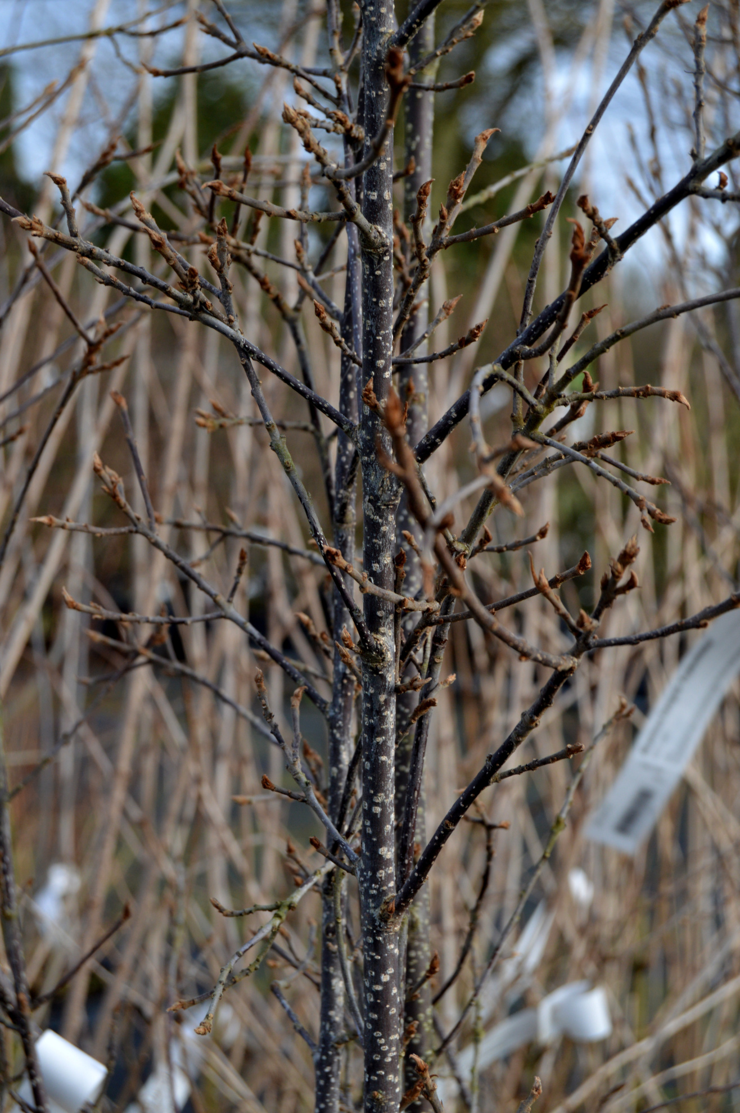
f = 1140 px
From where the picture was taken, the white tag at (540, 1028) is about 60.2cm away.
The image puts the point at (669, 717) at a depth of 49.5cm.
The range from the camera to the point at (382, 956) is 32.8cm.
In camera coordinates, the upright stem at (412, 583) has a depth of 41.7cm.
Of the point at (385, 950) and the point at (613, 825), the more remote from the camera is the point at (613, 825).
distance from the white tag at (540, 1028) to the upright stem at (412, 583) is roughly 31.2cm
